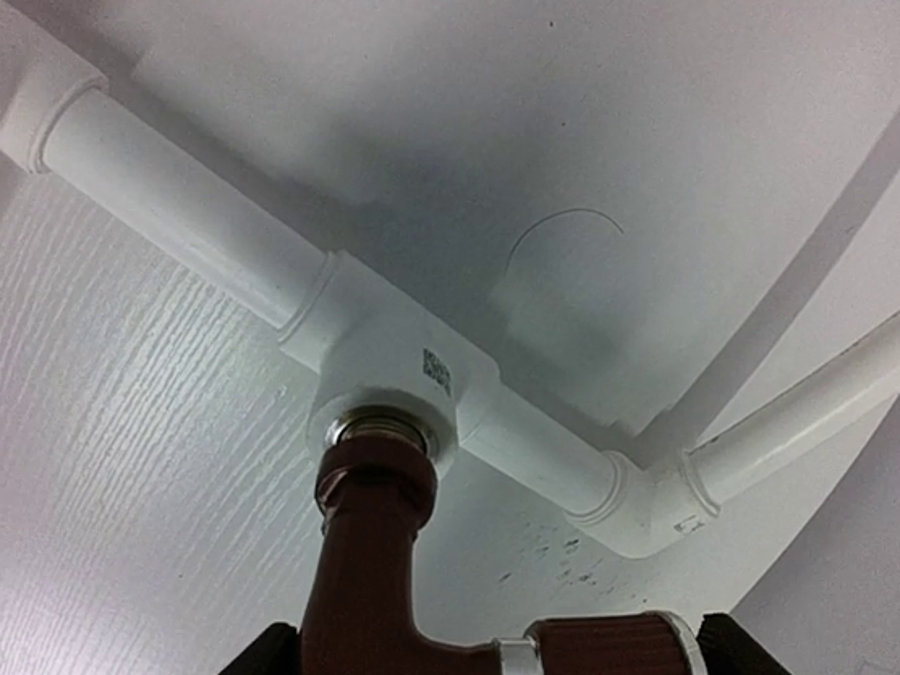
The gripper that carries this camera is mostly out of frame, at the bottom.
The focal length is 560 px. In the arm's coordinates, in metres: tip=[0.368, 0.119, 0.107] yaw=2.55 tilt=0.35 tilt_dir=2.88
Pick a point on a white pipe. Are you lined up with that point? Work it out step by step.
White pipe: pixel (101, 149)
Going straight down, the gripper lands at: (398, 415)
Error right in the picture: about -0.081 m
Error up in the picture: about 0.096 m
Picture right, in the arm's axes = (cos(yaw), sin(yaw)) = (cos(2.55), sin(2.55)) = (-0.830, 0.558)
Picture up, in the arm's axes = (-sin(yaw), cos(yaw)) = (-0.558, -0.830)
Move = error right * picture right + error up * picture up = -0.081 * (-0.830, 0.558) + 0.096 * (-0.558, -0.830) = (0.014, -0.125) m
Goal = tip + move = (0.368, 0.119) + (0.014, -0.125) = (0.382, -0.006) m
Distance to move = sqrt(0.014^2 + (-0.125)^2) = 0.126 m
Lined up (within 0.02 m)? 0.126 >= 0.02, so no
